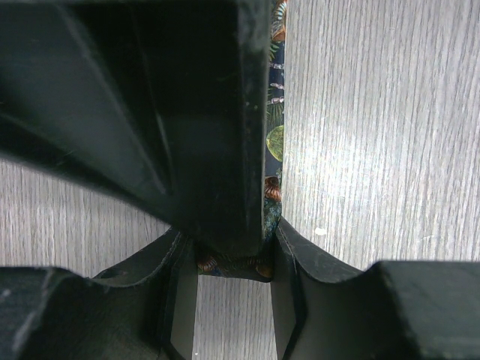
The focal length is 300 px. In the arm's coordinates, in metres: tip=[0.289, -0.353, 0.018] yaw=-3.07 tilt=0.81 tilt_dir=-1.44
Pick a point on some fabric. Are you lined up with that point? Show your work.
Fabric: at (256, 268)
Spot straight below the gripper: (234, 216)
Offset right in the picture ≈ 0.011 m
Offset up in the picture ≈ -0.012 m
Picture right, in the arm's axes = (cos(yaw), sin(yaw)) = (cos(-3.07), sin(-3.07)) = (-0.997, -0.072)
Picture up, in the arm's axes = (-sin(yaw), cos(yaw)) = (0.072, -0.997)
Move = offset right × picture right + offset up × picture up = 0.011 × (-0.997, -0.072) + (-0.012) × (0.072, -0.997) = (-0.012, 0.011) m
Goal = tip + move = (0.289, -0.353) + (-0.012, 0.011) = (0.277, -0.342) m
Distance to move = √((-0.012)² + 0.011²) = 0.016 m
Lined up (within 0.02 m)? 0.016 < 0.02, so yes
